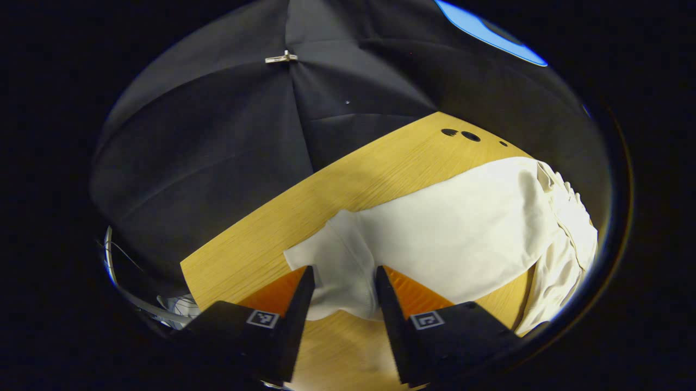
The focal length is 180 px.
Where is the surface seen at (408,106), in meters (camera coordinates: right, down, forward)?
(0.183, -0.318, 0.427)

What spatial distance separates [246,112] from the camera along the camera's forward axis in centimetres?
34.1

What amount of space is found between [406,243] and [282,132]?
458mm

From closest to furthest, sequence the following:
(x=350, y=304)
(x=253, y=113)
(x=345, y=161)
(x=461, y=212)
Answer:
1. (x=350, y=304)
2. (x=461, y=212)
3. (x=345, y=161)
4. (x=253, y=113)

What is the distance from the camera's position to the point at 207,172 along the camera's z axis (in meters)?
0.36

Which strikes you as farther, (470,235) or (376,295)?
(470,235)

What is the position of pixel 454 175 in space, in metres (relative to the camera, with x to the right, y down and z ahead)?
(0.166, -0.043, 0.228)

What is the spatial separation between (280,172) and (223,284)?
0.44 m

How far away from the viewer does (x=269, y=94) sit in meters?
0.35

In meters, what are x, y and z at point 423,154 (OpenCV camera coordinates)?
(0.131, -0.089, 0.266)

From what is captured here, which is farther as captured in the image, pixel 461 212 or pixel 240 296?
pixel 461 212

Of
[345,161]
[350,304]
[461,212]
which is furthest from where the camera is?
[345,161]

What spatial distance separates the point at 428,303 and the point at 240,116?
521 mm

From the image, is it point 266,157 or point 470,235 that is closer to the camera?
point 470,235

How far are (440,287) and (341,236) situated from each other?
10.5 centimetres

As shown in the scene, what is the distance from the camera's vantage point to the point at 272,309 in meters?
0.07

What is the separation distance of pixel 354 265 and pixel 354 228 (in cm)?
4.0

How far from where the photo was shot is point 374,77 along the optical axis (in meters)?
0.38

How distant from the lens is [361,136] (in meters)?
0.51

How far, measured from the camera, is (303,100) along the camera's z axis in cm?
40.7

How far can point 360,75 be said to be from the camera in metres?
0.38

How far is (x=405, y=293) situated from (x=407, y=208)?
10.6 centimetres

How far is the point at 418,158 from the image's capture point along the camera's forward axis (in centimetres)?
25.8
